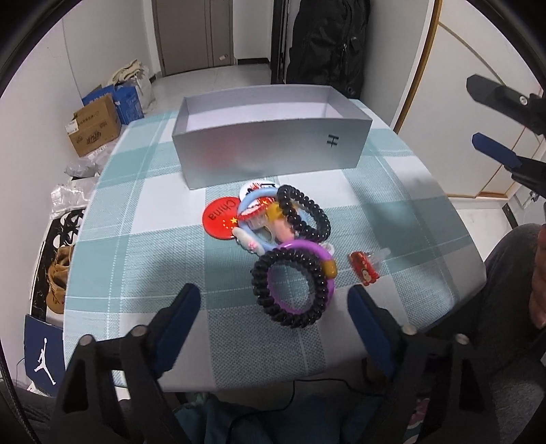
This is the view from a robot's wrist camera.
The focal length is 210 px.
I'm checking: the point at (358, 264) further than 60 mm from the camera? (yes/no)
yes
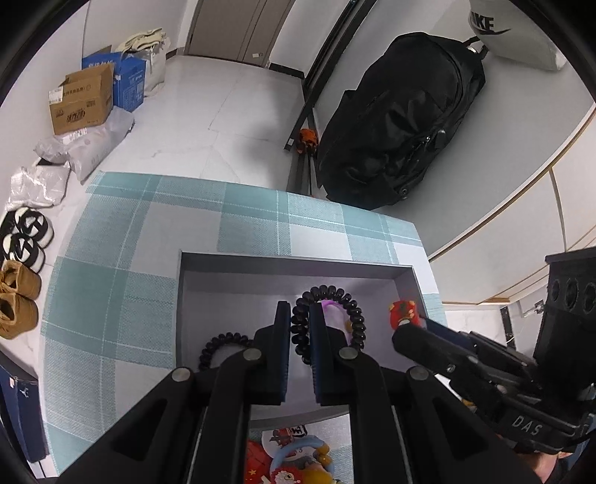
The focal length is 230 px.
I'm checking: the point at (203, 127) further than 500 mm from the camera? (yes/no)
yes
